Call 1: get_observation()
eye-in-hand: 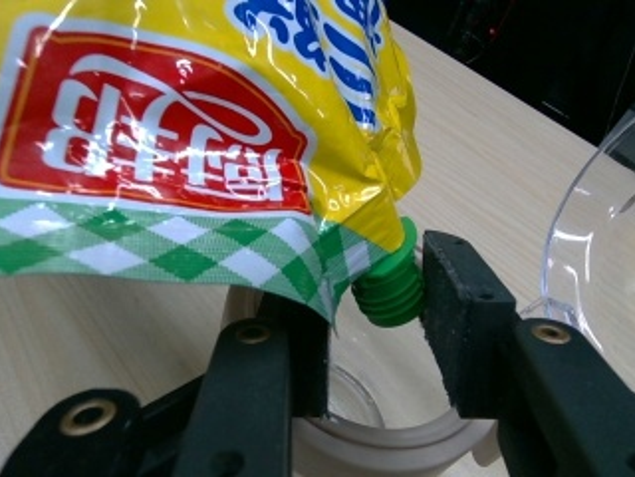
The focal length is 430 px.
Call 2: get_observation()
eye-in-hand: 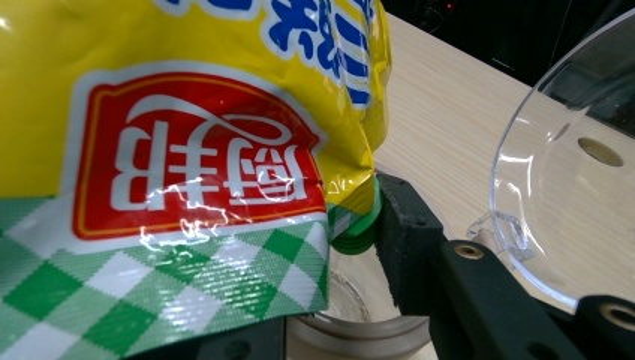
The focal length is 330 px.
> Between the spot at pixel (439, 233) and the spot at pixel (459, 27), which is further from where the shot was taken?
The spot at pixel (459, 27)
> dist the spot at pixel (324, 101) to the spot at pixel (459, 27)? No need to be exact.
2.00 m
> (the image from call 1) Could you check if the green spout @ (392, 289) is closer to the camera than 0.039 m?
No
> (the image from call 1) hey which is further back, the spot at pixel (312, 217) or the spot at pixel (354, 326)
The spot at pixel (354, 326)
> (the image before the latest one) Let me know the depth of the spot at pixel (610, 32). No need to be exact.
1.55 m
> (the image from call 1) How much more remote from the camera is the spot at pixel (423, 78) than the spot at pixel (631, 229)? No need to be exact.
0.36 m
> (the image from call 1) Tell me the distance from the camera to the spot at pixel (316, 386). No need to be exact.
0.08 m
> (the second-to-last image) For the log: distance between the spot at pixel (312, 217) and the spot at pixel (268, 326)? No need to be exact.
0.02 m
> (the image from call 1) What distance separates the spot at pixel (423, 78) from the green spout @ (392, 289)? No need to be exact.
0.45 m
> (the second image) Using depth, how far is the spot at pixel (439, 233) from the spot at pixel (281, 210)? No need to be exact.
0.04 m
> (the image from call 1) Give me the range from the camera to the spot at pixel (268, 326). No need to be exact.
0.07 m
